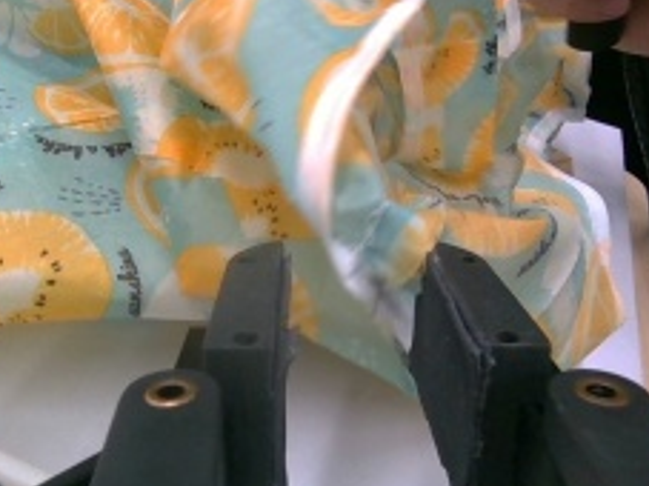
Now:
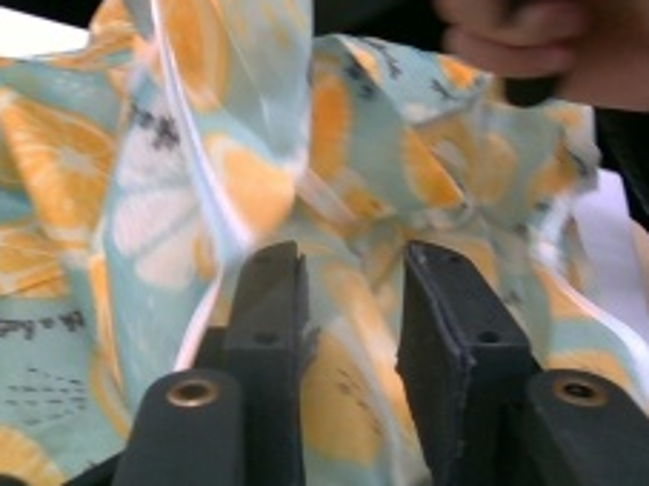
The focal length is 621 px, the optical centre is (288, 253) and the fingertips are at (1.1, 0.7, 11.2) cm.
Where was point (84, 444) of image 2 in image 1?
[118, 232]
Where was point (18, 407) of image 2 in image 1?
[67, 202]
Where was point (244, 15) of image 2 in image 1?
out of view
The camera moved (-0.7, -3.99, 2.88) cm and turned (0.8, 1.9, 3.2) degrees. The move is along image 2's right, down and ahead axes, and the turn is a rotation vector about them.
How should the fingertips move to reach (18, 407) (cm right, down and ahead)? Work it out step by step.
In image 1: (67, 202)
Lens distortion: small
Without the rotation = (67, 202) rotated by (-0.8, -1.9, -3.2) degrees = (41, 223)
Disparity in y = 223 − 407 = -184 px
Pixels from centre = 223 − 253 = -30 px
Depth = (focal length × move down − pixels from centre × move ahead) ÷ disparity = (621 × (-3.99) − (-30) × 2.88) ÷ (-184) = (-2477.79 − (-86.4)) ÷ (-184) = -2391.39 ÷ (-184) = 13.0 cm
Right of the camera = (x − centre x) × depth ÷ focal length = (18 − 288) × 13.0 ÷ 621 = -5.7 cm
Down from the camera = (y − centre y) × depth ÷ focal length = (407 − 253) × 13.0 ÷ 621 = 3.2 cm
Offset = (right, down, depth) − fingertips = (-5.7, 3.2, 13.0) − (1.1, 0.7, 11.2) = (-6.8, 2.5, 1.8) cm
Would closing now pinch that exact spot? no
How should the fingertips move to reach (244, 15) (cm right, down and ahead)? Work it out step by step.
In image 1: out of view, so can't triangulate
Depth ≈ 10.6 cm
Right of the camera = (x − centre x) × depth ÷ focal length = (244 − 288) × 10.6 ÷ 621 = -0.8 cm
Down from the camera = (y − centre y) × depth ÷ focal length = (15 − 253) × 10.6 ÷ 621 = -4.1 cm
Offset = (right, down, depth) − fingertips = (-0.8, -4.1, 10.6) − (1.1, 0.7, 11.2) = (-1.9, -4.8, -0.6) cm
Would closing now pinch that exact spot? no
